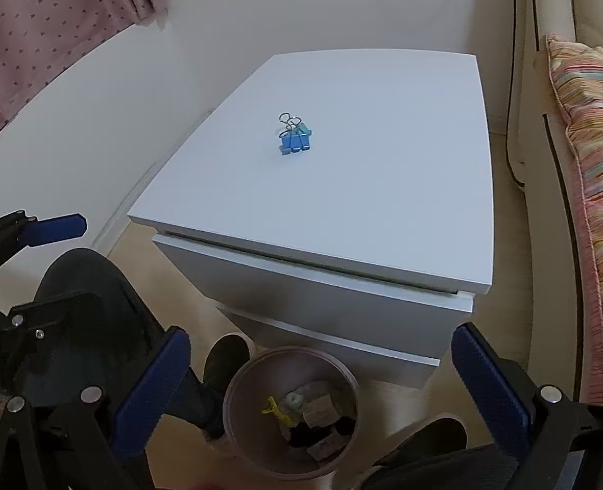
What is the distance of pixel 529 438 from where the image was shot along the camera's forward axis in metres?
0.051

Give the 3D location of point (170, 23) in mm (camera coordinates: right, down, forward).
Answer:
(-579, -942, 1018)

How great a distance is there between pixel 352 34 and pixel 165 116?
82.6cm

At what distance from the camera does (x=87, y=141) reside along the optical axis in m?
0.896

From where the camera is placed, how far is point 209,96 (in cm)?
131.5

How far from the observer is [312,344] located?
456mm

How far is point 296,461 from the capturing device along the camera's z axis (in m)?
0.477

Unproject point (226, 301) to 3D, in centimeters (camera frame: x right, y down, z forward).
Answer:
(-10.9, 8.3, 44.4)

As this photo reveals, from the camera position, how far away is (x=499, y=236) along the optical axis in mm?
702

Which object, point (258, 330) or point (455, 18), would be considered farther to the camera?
point (455, 18)

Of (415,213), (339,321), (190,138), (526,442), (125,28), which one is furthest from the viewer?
(125,28)

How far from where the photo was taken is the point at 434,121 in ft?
0.910

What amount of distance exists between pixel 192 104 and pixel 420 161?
1331mm

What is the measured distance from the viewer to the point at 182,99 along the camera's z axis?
1.224 metres

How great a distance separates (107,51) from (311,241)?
46.97 inches

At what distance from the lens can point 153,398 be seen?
7.9 centimetres

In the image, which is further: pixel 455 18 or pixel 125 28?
pixel 125 28

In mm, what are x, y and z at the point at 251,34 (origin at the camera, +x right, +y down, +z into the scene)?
(-197, -787, 980)

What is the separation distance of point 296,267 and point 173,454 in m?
0.636

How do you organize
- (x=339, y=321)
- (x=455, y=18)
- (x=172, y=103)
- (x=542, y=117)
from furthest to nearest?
(x=172, y=103), (x=455, y=18), (x=542, y=117), (x=339, y=321)

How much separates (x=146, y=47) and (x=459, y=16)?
3.760 ft

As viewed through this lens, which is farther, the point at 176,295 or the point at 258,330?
the point at 176,295

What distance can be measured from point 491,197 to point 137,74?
4.214 ft
